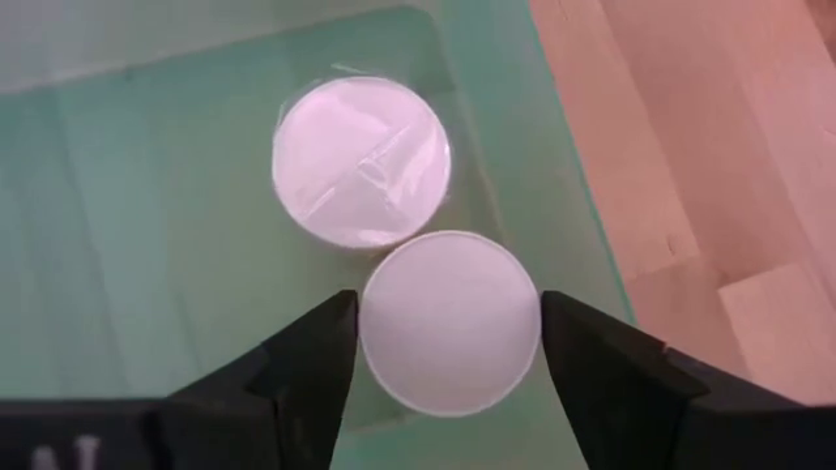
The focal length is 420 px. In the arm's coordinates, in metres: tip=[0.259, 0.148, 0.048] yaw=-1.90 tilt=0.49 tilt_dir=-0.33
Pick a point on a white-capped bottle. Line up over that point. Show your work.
White-capped bottle: pixel (450, 300)
Where the gripper would land: (456, 306)
Gap right in the picture ≈ -0.003 m
Gap up in the picture ≈ 0.001 m
Picture right, in the arm's axes = (cos(yaw), sin(yaw)) = (cos(-1.90), sin(-1.90)) = (-0.323, -0.946)
Picture up, in the arm's axes = (-sin(yaw), cos(yaw)) = (0.946, -0.323)
Move = gap right × picture right + gap up × picture up = -0.003 × (-0.323, -0.946) + 0.001 × (0.946, -0.323) = (0.002, 0.003) m
New position = tip + move = (0.259, 0.148) + (0.002, 0.003) = (0.261, 0.151) m
Distance to move = √(0.002² + 0.003²) = 0.004 m
Lined up to begin with (within 0.02 m)? 0.004 < 0.02, so yes
